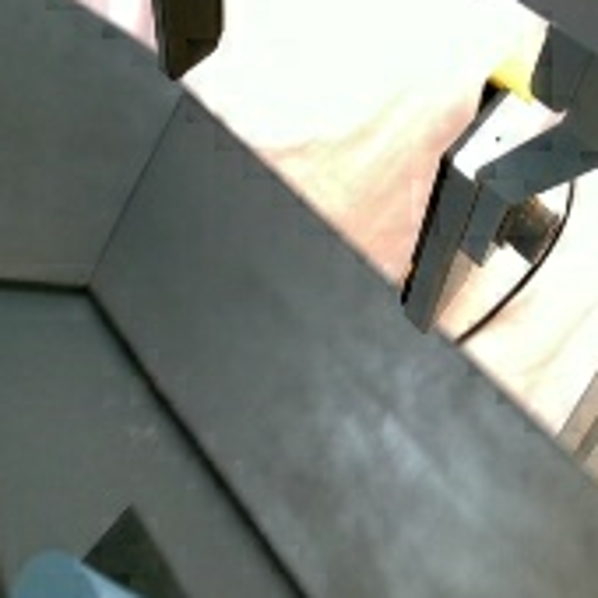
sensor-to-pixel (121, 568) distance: 271 mm
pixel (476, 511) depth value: 404 mm
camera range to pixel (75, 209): 472 mm
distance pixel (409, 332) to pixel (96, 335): 263 mm
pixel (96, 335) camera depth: 454 mm
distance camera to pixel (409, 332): 473 mm
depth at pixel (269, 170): 559 mm
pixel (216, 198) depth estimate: 535 mm
